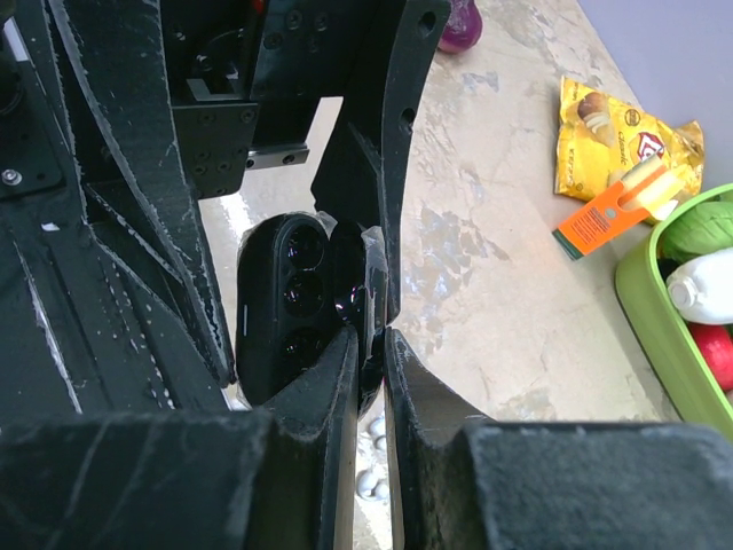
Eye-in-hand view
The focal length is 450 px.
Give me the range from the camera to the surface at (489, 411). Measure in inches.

about 18.1 inches

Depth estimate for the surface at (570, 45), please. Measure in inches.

about 26.2 inches

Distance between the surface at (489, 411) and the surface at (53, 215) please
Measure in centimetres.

about 44.2 centimetres

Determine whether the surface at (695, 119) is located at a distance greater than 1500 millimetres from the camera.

no

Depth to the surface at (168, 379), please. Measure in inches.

about 14.8 inches

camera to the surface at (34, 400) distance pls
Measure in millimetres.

about 338 millimetres

